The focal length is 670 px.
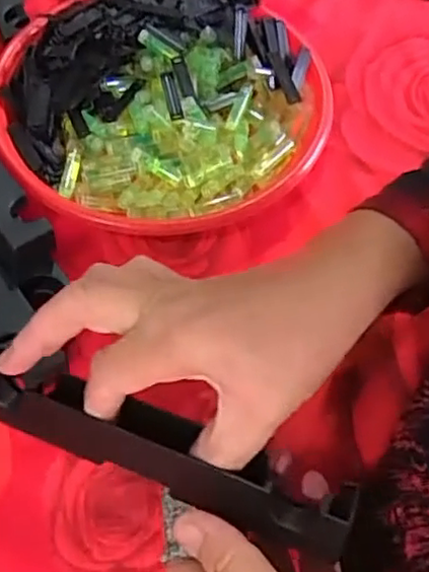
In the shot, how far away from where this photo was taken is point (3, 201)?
16.41 inches

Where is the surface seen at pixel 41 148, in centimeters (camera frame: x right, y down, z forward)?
(-12.7, -10.1, 48.0)

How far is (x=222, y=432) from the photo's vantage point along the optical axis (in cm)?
30.0

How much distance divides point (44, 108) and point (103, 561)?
1.032 ft

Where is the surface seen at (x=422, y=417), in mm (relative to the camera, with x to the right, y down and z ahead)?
(123, 78, 418)

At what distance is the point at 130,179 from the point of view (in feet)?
1.559

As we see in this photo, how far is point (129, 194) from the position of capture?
463 mm

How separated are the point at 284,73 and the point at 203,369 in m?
0.313

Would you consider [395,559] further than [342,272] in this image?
Yes

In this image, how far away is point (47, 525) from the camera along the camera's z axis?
373 mm

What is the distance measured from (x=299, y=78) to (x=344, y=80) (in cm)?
7.3

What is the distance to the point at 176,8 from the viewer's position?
52.3 cm

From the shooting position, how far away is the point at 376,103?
0.556m

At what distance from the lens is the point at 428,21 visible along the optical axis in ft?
2.021

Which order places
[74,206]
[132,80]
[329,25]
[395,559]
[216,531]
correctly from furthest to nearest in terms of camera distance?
[329,25], [132,80], [74,206], [395,559], [216,531]

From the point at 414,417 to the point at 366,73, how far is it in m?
0.299

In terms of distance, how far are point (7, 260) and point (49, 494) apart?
14.1 cm

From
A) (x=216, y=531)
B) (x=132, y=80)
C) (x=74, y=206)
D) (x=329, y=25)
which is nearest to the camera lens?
(x=216, y=531)

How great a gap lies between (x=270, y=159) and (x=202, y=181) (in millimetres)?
54

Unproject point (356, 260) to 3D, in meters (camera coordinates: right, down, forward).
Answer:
(0.063, -0.012, 0.308)

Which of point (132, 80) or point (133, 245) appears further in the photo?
point (132, 80)

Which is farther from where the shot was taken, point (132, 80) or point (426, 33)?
point (426, 33)

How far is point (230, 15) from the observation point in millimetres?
529
